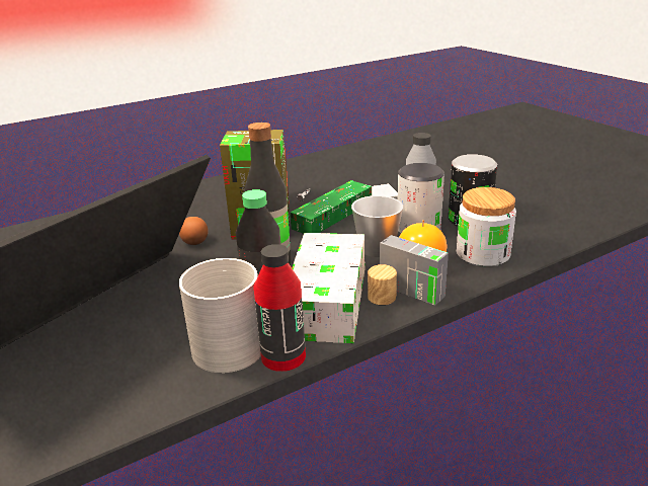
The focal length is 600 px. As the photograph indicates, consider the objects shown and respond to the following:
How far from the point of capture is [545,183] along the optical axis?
3.867ft

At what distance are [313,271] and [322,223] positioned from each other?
0.796 ft

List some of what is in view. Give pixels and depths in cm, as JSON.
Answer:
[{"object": "cup", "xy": [377, 225], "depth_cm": 91.1}, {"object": "can", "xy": [420, 194], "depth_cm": 95.2}, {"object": "mug", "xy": [224, 318], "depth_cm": 68.2}, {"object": "cylinder", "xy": [382, 285], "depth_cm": 81.4}]

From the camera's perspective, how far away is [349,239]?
2.861 ft

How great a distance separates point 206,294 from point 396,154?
2.366 ft

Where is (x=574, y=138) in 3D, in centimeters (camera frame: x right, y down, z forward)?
(58.7, -24.6, 140.6)

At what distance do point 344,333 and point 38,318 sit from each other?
407 mm

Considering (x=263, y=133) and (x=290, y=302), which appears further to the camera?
(x=263, y=133)

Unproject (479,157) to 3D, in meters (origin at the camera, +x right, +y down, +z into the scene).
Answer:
(0.262, -0.144, 1.012)

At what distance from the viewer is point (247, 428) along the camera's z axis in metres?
1.775

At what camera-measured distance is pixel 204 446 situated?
172.3 centimetres

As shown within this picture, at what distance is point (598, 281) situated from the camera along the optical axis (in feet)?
7.883

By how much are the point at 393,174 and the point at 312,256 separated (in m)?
0.475

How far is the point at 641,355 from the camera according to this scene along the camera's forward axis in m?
2.000

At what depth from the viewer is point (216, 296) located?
76.9 cm

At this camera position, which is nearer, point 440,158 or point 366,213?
point 366,213

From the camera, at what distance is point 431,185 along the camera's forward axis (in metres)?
0.947

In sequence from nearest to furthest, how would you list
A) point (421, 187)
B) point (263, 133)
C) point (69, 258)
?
1. point (69, 258)
2. point (263, 133)
3. point (421, 187)
